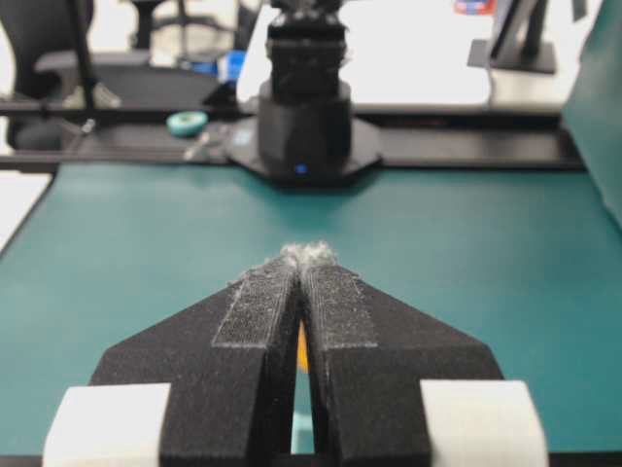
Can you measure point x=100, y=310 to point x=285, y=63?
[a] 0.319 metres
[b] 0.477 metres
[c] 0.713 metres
a
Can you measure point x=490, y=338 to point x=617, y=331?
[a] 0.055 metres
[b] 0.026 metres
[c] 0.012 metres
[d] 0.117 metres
d
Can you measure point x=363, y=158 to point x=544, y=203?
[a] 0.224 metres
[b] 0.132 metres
a
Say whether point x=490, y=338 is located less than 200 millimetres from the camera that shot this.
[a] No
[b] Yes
a
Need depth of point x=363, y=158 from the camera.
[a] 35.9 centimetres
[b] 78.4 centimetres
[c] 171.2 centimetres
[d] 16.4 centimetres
b
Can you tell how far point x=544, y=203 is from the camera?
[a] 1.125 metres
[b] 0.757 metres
b
